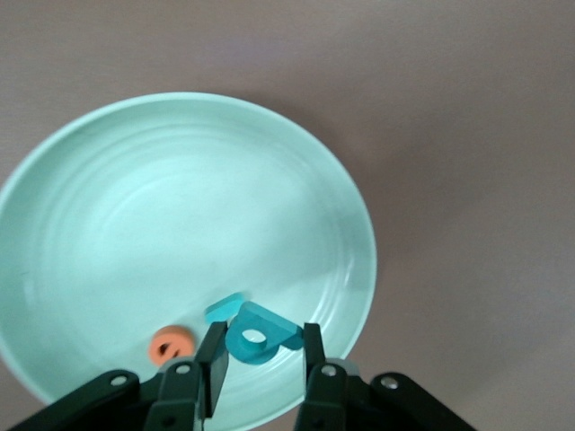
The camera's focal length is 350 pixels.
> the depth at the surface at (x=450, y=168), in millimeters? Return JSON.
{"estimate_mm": 222}
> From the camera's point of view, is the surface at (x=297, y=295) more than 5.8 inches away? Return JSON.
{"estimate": true}
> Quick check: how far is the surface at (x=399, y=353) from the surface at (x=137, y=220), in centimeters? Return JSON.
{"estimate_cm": 20.1}
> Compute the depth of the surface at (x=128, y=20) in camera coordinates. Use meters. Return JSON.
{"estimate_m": 0.169}
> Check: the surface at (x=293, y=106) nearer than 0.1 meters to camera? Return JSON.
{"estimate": false}
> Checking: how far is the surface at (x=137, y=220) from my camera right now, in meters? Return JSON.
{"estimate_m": 0.188}
